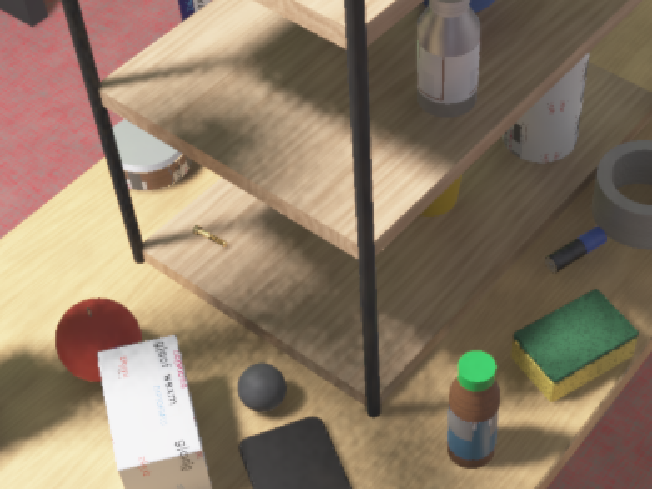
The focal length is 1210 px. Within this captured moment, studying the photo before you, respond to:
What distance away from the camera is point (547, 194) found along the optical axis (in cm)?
120.3

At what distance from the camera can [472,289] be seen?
1128 mm

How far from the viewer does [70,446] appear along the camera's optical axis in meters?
1.060

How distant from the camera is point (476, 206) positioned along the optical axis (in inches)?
47.15

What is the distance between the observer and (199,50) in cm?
106.0

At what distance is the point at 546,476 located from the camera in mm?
1012

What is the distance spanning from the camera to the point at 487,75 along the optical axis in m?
1.022

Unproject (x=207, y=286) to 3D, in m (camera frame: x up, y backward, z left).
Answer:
(-0.039, -1.148, 0.110)

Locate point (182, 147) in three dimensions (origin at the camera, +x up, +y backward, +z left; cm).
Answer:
(7.7, -99.7, 11.4)

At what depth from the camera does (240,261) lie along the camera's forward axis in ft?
3.827

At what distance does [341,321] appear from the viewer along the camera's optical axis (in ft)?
3.647
